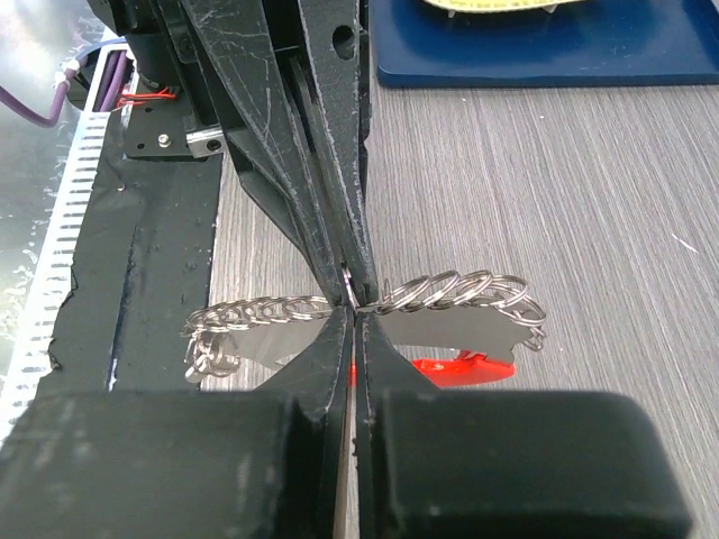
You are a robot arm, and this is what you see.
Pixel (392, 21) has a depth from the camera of 0.440 m.
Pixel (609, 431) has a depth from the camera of 0.032 m.
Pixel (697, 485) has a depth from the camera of 0.275 m.
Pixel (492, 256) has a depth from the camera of 0.339 m.
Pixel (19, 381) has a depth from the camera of 0.286 m.
